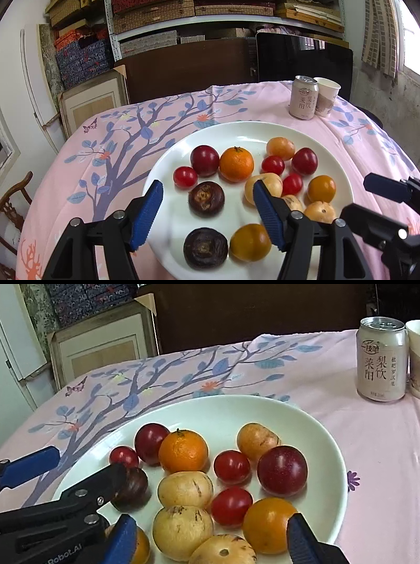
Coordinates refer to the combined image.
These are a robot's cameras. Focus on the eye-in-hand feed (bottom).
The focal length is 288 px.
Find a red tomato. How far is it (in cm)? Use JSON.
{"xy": [232, 506], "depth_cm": 19.6}
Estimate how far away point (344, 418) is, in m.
0.29
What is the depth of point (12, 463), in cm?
17.4
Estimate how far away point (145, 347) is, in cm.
113.1
